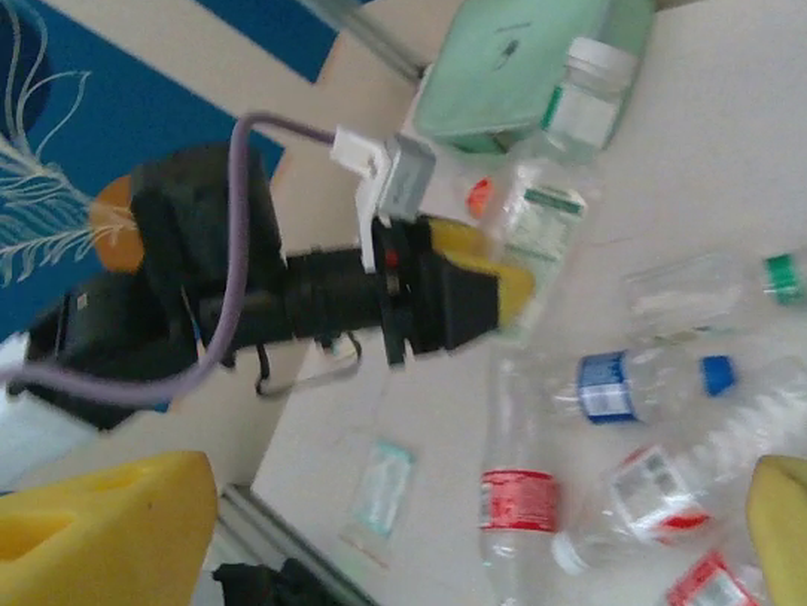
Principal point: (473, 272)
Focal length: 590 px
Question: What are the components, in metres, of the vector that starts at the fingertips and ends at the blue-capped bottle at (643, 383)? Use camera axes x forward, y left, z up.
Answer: (0.348, -0.128, -0.050)

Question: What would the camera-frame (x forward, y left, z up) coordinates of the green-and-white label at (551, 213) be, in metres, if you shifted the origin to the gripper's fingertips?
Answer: (0.285, -0.049, 0.072)

